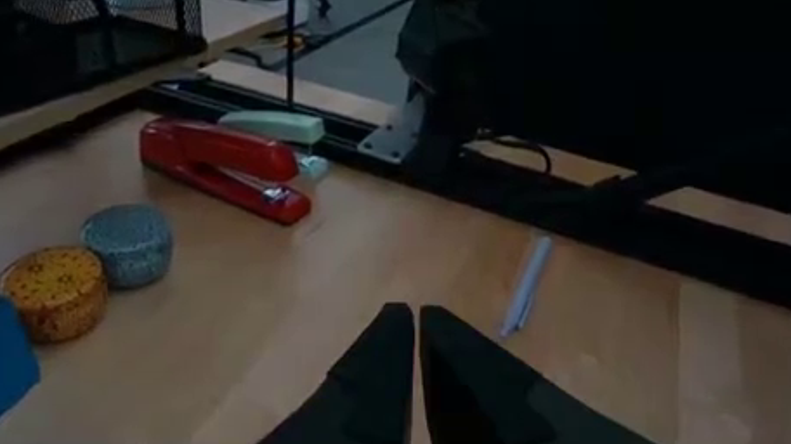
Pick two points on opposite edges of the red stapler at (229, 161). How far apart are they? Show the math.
Physical size: about 6.6 cm
Endpoints: (215, 196), (241, 132)
Size in the image = sqrt((241 - 215)^2 + (196 - 132)^2) = 69 px
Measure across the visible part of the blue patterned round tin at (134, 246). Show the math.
Physical size: about 6.4 cm
Endpoints: (111, 208), (154, 279)
Size in the image = sqrt((154 - 111)^2 + (279 - 208)^2) = 83 px
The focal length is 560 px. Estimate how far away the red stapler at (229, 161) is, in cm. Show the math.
Depth = focal length * physical size / size in the image = 560 * 6.6 / 69 = 53.6 cm
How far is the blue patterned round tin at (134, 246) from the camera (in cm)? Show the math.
Depth = focal length * physical size / size in the image = 560 * 6.4 / 83 = 43.2 cm
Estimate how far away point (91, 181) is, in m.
0.54
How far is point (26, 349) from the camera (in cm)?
32.7
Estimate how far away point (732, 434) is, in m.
0.35
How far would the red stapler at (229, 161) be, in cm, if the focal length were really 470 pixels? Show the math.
Depth = focal length * physical size / size in the image = 470 * 6.6 / 69 = 45.0 cm
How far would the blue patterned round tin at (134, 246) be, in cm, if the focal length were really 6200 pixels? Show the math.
Depth = focal length * physical size / size in the image = 6200 * 6.4 / 83 = 478.1 cm
